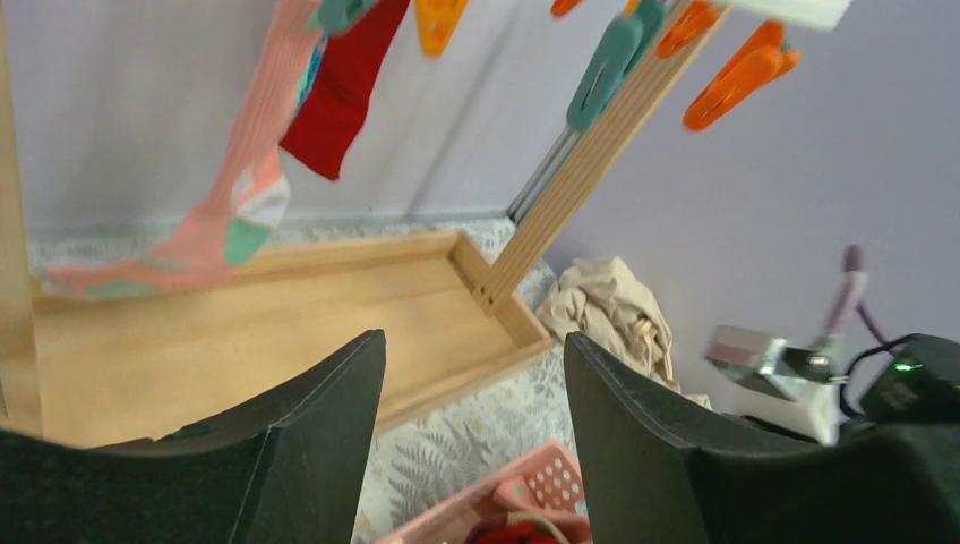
When the pink sock located at [224, 229] and the red sock located at [328, 124] are compared, the object closer to the robot's fingertips is the pink sock.
Looking at the orange clip located at [764, 59] and the teal clip located at [631, 33], the one lying farther from the gripper's fingertips is the orange clip.
